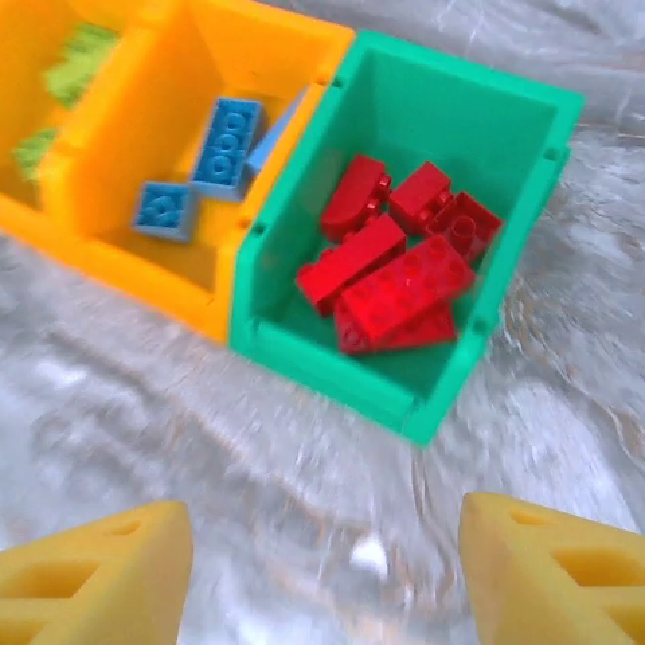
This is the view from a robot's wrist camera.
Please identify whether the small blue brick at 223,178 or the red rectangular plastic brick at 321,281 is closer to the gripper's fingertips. The red rectangular plastic brick.
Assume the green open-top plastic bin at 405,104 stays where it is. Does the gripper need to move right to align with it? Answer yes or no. Yes.
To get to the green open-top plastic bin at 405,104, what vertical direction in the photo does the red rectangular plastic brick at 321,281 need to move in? Up.
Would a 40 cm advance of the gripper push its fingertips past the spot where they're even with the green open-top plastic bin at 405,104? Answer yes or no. Yes.
